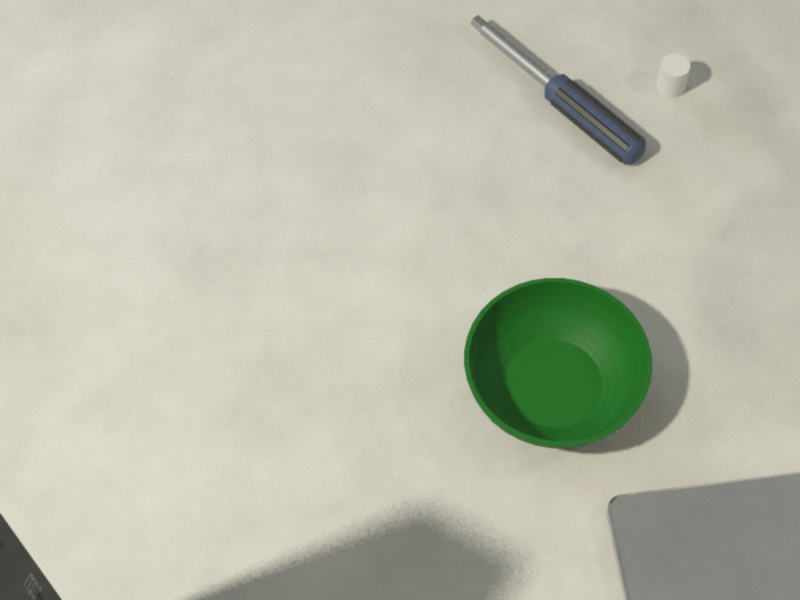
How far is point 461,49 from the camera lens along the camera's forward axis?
3.345ft

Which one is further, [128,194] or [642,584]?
[128,194]

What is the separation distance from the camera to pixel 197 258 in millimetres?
942

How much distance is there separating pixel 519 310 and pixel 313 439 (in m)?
0.147

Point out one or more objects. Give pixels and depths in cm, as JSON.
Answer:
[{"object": "bowl", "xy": [558, 362], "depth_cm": 89.7}]

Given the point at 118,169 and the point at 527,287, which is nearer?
the point at 527,287

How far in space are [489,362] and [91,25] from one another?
0.383m

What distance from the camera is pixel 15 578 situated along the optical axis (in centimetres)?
59.5

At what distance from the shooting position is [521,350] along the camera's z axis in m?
0.902

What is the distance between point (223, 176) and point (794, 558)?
1.411 feet

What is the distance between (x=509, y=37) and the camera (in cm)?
102.4

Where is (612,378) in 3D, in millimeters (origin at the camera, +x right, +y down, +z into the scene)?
(127, 47, 887)

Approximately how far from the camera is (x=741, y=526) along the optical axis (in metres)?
0.837

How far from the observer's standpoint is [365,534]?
33.50 inches

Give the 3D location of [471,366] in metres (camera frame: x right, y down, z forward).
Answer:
(0.042, 0.039, 0.870)

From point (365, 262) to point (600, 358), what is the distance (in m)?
0.161

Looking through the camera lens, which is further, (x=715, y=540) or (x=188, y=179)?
(x=188, y=179)

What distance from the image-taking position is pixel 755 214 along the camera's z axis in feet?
3.119
